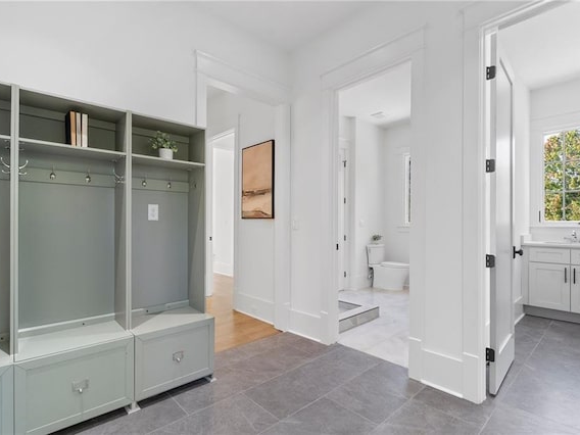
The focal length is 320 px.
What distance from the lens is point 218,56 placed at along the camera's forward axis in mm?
2880

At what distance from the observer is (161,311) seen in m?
2.44

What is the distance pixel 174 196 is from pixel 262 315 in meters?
1.91

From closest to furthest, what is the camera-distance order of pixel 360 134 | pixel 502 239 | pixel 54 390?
pixel 54 390
pixel 502 239
pixel 360 134

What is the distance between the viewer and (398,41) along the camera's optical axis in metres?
2.57

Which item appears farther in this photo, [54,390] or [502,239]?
[502,239]

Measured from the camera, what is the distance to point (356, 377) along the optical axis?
246 cm

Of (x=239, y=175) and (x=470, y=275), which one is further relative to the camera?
(x=239, y=175)

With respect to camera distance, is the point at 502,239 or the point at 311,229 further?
the point at 311,229

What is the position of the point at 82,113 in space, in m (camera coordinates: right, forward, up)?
(-1.34, 2.00, 0.67)

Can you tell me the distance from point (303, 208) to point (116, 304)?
6.27 feet

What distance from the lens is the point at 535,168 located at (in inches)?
178

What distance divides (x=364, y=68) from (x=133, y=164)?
2098 mm

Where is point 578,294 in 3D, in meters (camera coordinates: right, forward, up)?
(3.30, 3.77, -0.88)

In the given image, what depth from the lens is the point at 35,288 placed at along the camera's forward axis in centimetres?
193

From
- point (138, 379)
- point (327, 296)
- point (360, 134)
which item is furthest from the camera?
point (360, 134)

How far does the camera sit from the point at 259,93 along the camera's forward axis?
3.23 m

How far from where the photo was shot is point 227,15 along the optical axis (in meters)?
2.84

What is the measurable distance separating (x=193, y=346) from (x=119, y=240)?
0.90 metres

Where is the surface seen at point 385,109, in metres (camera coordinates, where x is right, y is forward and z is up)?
(1.53, 5.17, 1.73)

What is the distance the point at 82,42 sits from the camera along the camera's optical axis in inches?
83.7

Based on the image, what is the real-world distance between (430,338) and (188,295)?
1.91 metres

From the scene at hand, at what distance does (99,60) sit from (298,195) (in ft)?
6.76
